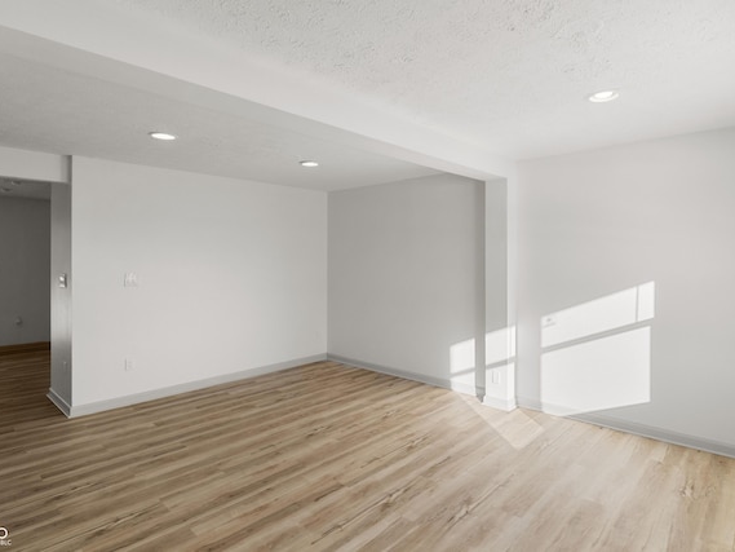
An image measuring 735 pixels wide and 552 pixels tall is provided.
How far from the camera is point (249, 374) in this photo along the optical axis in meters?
5.46

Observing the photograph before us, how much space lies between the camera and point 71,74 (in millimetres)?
2353

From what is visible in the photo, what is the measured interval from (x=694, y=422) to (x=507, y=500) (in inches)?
70.9

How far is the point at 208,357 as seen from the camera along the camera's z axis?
5.10 meters

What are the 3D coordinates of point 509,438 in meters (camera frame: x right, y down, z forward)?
(1.17, 1.33, 3.54)

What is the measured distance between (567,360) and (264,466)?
108 inches

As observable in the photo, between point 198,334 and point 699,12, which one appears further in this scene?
point 198,334

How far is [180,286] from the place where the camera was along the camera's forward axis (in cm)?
488

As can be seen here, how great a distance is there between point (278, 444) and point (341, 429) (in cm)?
56

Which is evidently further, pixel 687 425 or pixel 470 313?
pixel 470 313

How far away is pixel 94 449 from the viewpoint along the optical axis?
11.3ft

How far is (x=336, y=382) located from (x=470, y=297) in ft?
6.18

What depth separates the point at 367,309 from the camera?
5758mm

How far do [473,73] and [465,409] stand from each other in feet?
10.2

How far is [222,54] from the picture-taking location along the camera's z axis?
2043mm

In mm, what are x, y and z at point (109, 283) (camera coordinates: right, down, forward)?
(-2510, 76, 4365)

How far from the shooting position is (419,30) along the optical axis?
1847 millimetres

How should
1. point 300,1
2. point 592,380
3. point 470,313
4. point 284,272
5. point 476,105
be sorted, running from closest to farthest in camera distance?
point 300,1, point 476,105, point 592,380, point 470,313, point 284,272

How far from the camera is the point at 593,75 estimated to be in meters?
2.25

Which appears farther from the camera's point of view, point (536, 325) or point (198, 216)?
point (198, 216)

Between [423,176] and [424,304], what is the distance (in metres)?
1.49

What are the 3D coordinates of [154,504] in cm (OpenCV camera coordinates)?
(-126, 136, 266)

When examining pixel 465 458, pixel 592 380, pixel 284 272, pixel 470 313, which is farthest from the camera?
pixel 284 272
